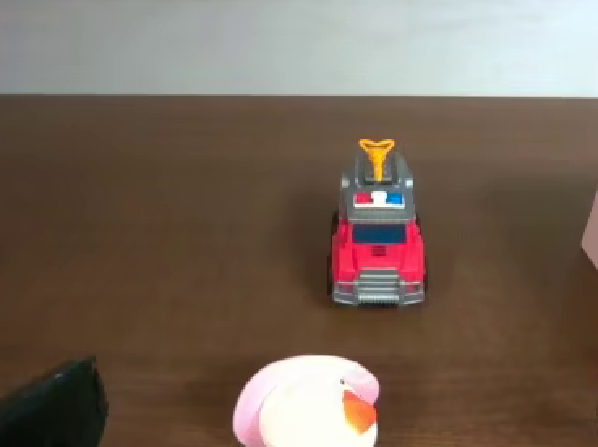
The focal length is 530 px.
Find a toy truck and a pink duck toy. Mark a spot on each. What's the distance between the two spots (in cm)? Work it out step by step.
Toy truck: at (378, 256), depth ≈ 32.5 cm
Pink duck toy: at (307, 413), depth ≈ 22.9 cm
Offset across the image ≈ 6.8 cm
Depth offset = 32.5 − 22.9 = 9.6 cm
Total distance = √(offset across the image² + depth offset²) = √(6.8² + 9.6²) = 11.8 cm
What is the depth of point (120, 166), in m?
0.495
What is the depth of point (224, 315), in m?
0.339
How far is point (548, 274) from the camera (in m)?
0.368
